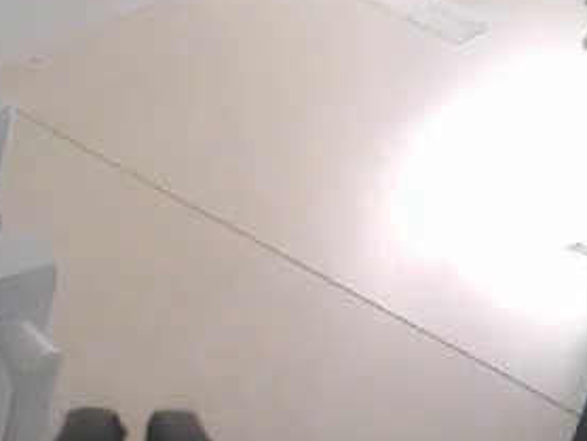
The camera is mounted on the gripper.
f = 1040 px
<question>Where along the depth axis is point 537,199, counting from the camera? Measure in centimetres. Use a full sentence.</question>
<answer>The range from the camera to point 537,199 is 122.4 cm.</answer>
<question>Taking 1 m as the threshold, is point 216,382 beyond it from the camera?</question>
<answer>No.</answer>
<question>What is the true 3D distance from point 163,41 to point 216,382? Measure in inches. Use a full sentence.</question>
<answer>The actual distance between point 163,41 and point 216,382 is close to 23.8 in.</answer>
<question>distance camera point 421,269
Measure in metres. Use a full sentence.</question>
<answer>In this image, the depth of point 421,269 is roughly 1.028 m.</answer>
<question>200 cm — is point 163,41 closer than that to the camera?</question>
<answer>Yes.</answer>
